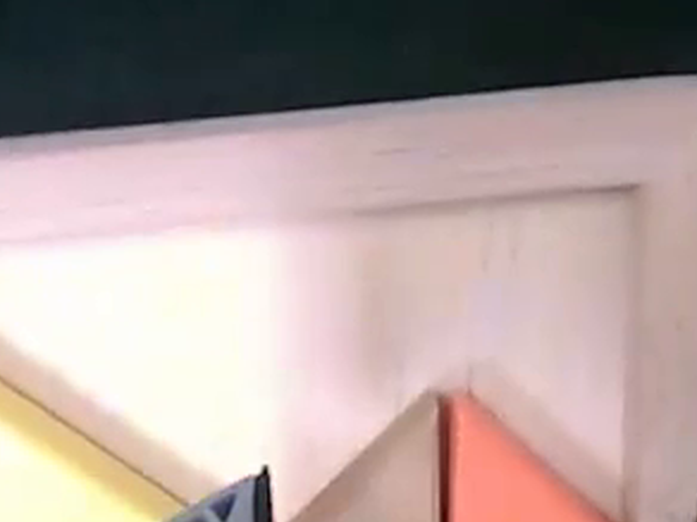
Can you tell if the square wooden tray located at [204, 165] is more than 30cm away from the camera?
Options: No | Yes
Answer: No
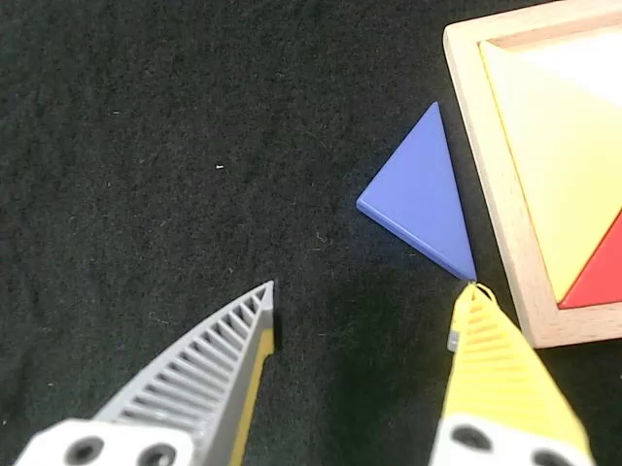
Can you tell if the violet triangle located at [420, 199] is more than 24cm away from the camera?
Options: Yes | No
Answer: No
